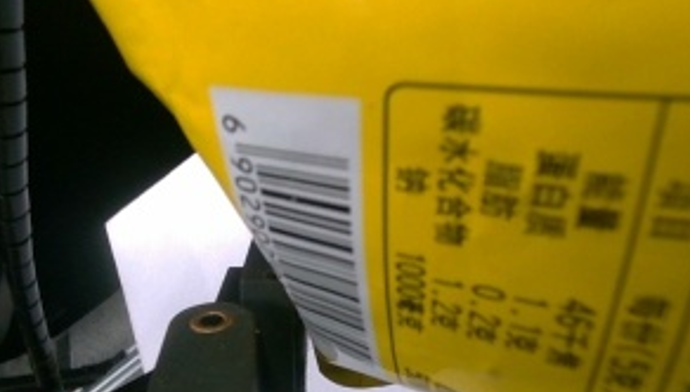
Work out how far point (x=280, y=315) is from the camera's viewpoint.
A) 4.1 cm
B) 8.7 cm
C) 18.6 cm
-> B) 8.7 cm
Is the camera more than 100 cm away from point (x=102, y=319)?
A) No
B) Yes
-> B) Yes
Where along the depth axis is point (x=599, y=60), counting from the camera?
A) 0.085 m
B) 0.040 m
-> B) 0.040 m
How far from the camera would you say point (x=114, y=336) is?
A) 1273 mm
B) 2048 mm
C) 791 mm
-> A) 1273 mm
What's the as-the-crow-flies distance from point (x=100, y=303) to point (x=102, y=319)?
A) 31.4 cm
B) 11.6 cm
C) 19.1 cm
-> B) 11.6 cm
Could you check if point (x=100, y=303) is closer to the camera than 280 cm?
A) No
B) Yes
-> B) Yes
